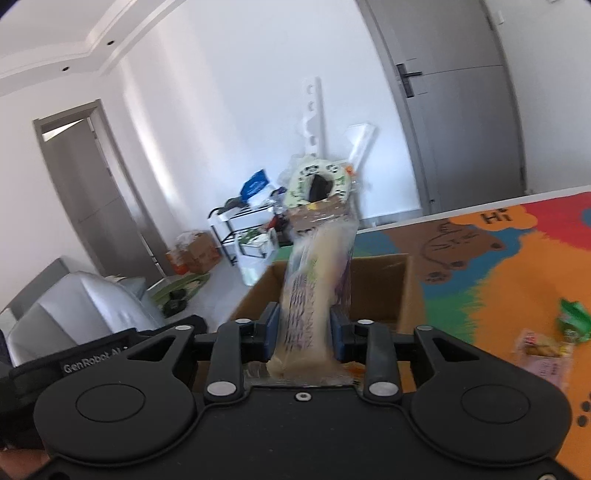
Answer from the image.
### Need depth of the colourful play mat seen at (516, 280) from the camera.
0.27m

